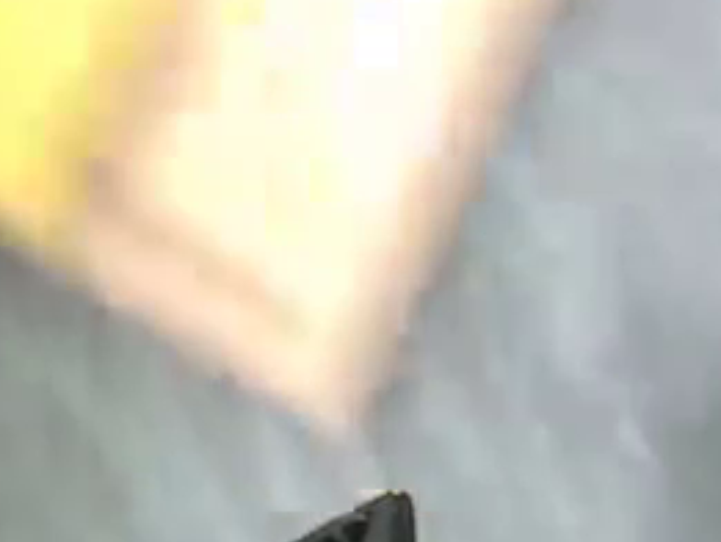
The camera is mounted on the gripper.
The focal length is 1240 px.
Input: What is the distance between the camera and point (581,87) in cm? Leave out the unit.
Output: 18.6
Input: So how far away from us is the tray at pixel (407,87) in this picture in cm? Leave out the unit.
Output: 18.8
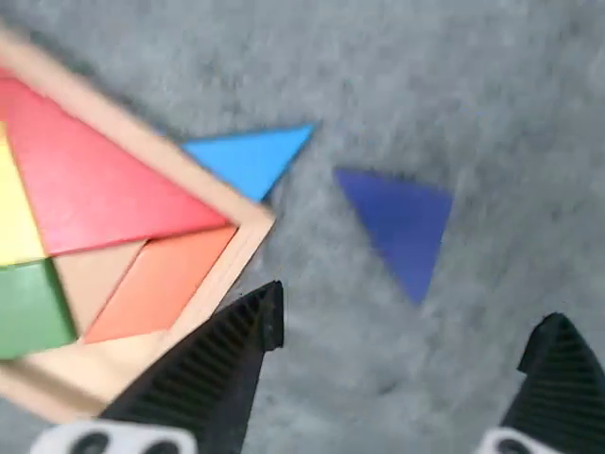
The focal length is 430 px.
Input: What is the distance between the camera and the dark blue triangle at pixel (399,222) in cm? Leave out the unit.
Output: 16.9
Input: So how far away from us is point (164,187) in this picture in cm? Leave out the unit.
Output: 15.5
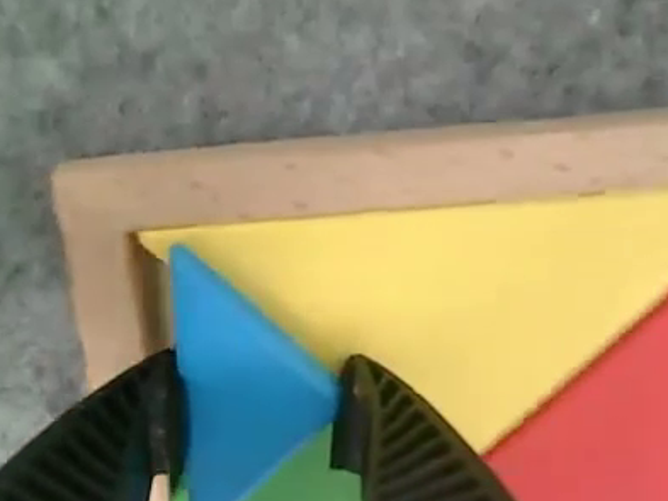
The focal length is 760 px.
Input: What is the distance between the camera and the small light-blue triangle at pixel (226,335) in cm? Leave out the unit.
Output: 11.4
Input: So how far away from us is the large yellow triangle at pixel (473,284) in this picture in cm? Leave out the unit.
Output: 12.2
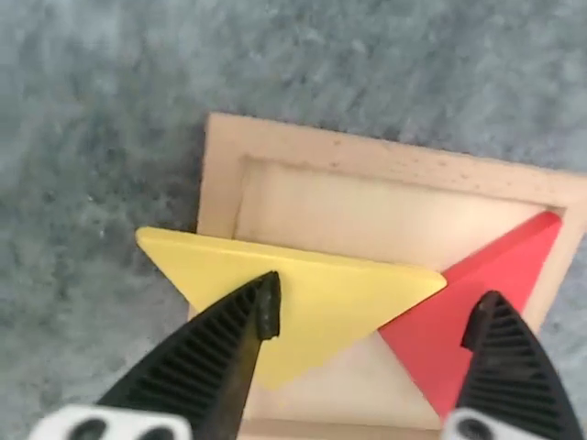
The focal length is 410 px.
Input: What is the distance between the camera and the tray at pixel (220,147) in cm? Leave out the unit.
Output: 11.1
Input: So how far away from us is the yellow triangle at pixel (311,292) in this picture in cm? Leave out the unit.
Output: 12.8
